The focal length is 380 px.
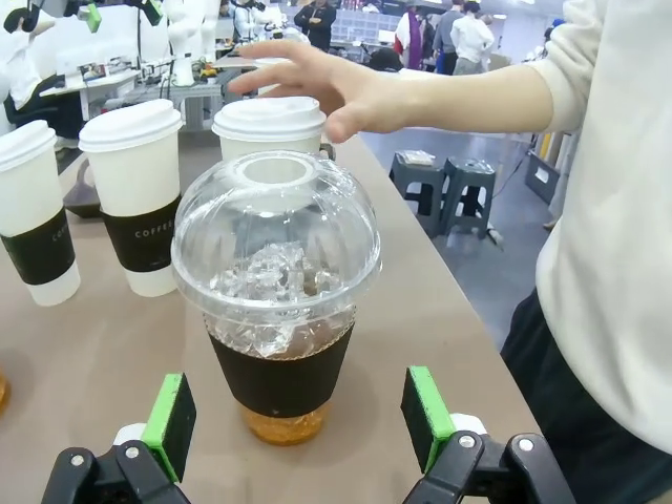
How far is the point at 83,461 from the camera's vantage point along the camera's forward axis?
0.222 feet

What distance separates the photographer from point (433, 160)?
213.4 centimetres

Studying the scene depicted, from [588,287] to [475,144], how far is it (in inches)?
160.49

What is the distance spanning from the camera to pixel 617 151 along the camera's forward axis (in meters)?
0.250

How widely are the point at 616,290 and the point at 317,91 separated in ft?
1.041

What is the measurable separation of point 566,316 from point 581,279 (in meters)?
0.042

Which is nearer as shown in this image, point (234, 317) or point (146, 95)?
point (234, 317)

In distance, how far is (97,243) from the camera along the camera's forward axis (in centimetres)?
39.9

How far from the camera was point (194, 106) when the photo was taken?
243.6 cm

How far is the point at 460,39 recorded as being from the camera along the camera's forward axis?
13.179 ft

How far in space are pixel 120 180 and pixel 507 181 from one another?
3.400 m

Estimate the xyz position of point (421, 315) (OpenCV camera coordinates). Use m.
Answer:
(0.080, 0.048, 0.344)

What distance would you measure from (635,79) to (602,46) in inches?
2.73

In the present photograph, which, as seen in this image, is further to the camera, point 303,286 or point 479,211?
point 479,211

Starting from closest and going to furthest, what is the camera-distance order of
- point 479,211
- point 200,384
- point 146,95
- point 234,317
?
point 234,317
point 200,384
point 146,95
point 479,211

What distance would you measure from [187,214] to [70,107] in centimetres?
248.6

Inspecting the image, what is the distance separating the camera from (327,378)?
186 millimetres

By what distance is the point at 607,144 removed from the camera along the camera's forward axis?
0.263 meters

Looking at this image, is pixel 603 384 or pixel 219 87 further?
pixel 219 87

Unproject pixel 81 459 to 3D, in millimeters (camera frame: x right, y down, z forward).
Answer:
(-62, 48, 68)

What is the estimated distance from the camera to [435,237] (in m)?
2.174

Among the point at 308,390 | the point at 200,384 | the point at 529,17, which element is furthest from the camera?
the point at 529,17

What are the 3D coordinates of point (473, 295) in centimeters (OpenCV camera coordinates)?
(66.9, 15.7, 176.5)
